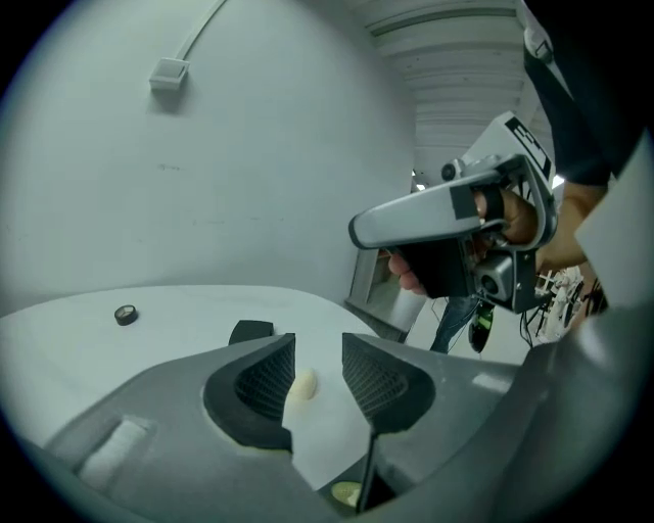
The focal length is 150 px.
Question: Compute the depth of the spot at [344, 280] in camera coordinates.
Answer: The depth is 998mm.

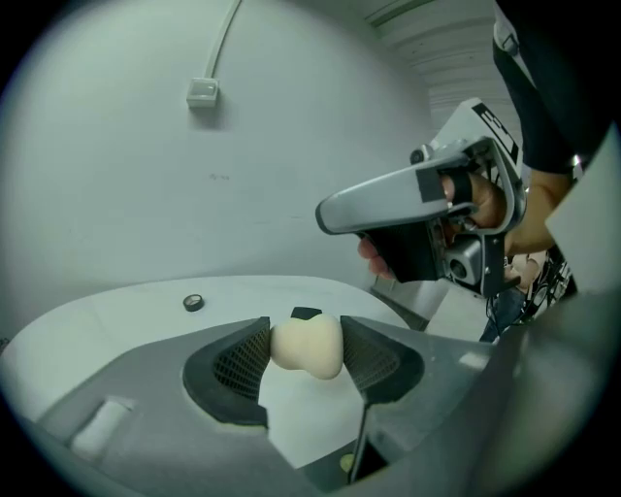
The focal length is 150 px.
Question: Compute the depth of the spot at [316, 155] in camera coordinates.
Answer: The depth is 535mm.

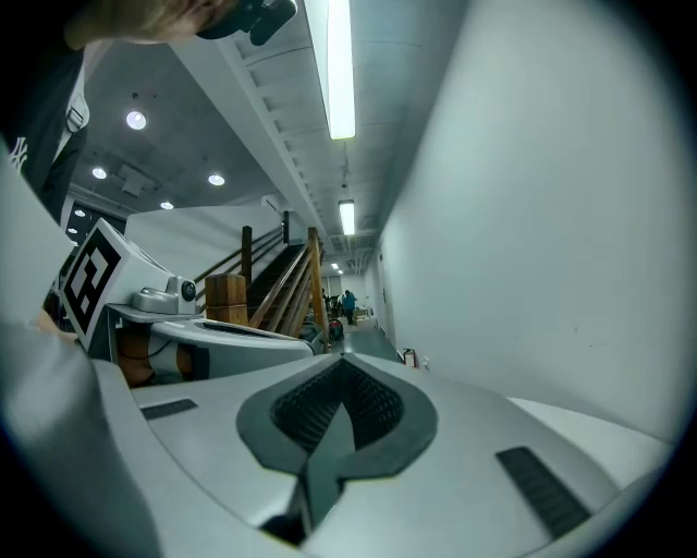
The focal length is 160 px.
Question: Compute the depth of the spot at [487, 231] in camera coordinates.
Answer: The depth is 582mm.

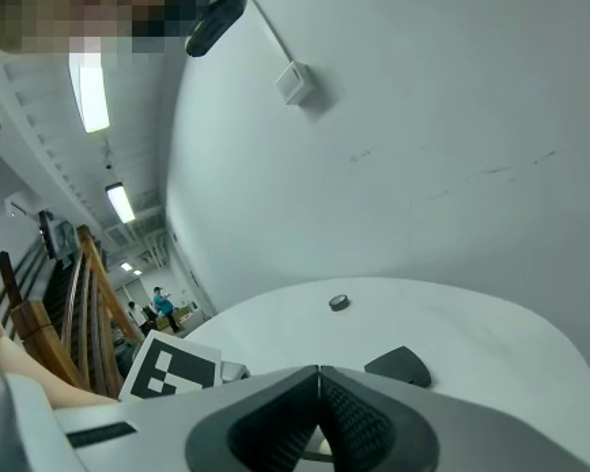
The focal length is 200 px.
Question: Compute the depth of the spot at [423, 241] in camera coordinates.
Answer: The depth is 426mm.

